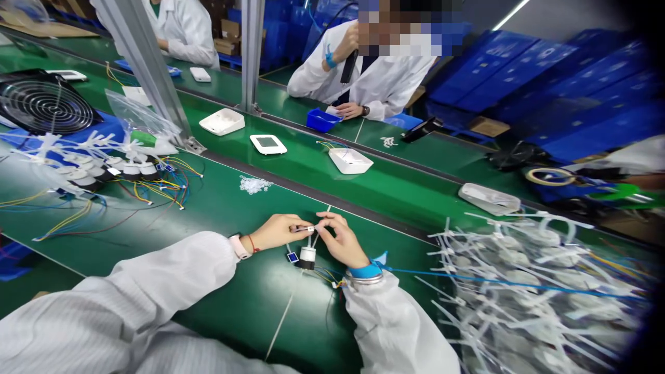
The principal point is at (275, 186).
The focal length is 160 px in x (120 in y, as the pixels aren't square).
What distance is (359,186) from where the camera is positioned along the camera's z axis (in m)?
0.479

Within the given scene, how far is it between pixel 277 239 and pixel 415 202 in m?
0.453

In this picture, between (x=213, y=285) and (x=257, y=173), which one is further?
(x=257, y=173)

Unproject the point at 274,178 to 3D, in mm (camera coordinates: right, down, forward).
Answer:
(-3, -28, 432)

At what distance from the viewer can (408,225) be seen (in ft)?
1.344

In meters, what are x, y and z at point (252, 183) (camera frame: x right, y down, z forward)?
(-0.059, -0.010, 0.404)

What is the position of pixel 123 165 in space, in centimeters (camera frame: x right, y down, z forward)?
(-32.1, -5.8, 34.0)

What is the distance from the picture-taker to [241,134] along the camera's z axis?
574 mm

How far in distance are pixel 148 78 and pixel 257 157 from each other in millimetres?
292

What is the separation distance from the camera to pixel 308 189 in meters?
0.429

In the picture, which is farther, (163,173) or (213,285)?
(163,173)

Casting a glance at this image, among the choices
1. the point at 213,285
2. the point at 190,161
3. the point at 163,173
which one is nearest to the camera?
the point at 213,285

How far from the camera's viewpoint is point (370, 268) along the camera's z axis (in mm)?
265

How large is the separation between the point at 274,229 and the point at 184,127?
380 mm

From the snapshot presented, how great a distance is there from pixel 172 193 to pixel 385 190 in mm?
572

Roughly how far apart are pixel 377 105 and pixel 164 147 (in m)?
0.893

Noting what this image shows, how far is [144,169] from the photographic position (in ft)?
1.152

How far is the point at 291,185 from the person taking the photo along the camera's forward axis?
426 mm

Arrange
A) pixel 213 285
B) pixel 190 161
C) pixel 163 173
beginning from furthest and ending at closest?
pixel 190 161 → pixel 163 173 → pixel 213 285

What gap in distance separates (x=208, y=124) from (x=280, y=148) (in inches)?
10.29

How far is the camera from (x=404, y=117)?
55.18 inches

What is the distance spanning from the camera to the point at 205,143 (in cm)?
50.8
